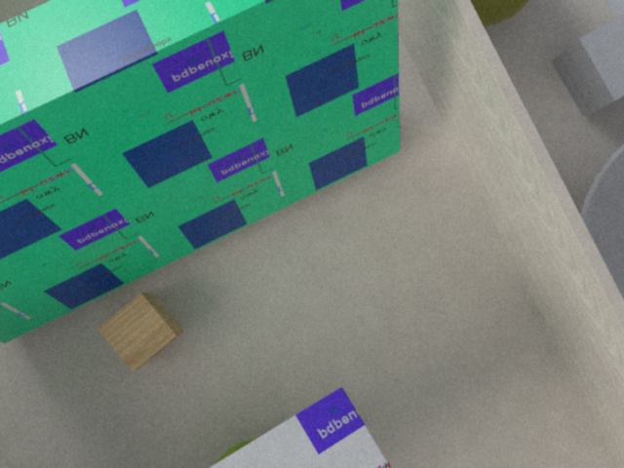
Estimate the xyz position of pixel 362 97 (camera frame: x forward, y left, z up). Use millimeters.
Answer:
(393, -29, 79)

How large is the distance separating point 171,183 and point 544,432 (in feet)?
1.02

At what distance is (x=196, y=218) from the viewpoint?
0.42m

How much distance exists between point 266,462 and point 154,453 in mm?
162

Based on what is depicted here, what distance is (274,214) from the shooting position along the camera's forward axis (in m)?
0.48

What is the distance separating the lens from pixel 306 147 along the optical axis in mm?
412

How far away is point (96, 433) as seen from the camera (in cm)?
46.9

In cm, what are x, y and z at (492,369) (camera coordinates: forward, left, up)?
(48.3, -12.8, -9.6)

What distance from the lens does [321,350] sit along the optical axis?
47.9cm

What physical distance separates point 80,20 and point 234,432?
0.29 metres

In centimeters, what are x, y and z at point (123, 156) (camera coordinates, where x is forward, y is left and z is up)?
(34.2, 9.5, 3.9)

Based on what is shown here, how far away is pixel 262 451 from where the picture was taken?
0.34 metres

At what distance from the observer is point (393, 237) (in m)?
0.49

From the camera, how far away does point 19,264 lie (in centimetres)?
38.2

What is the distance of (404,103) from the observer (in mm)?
493

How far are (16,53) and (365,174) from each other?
0.836ft

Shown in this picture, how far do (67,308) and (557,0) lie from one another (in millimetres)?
412

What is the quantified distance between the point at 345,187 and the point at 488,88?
0.438ft
